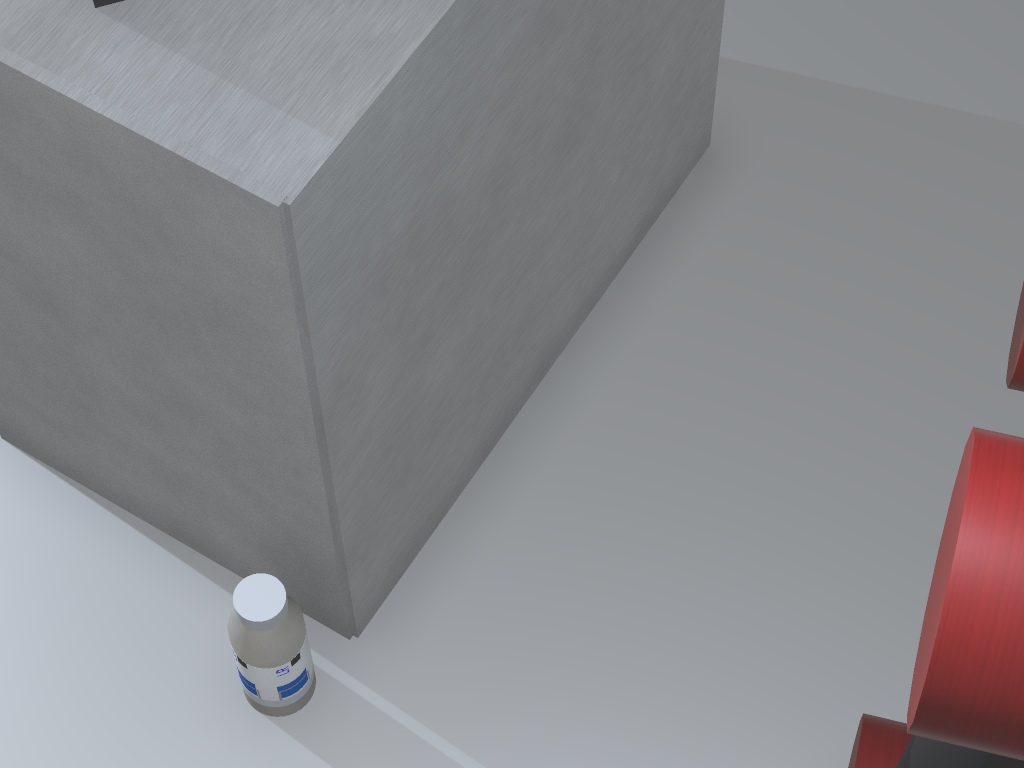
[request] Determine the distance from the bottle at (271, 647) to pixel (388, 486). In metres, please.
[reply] approximately 0.11 meters
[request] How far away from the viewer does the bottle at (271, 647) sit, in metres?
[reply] approximately 1.35 meters
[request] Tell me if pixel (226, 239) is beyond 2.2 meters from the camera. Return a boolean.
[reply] false
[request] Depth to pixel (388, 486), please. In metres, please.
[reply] approximately 1.37 meters
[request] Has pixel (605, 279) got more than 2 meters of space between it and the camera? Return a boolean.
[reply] false
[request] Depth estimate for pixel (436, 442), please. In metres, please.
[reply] approximately 1.41 meters
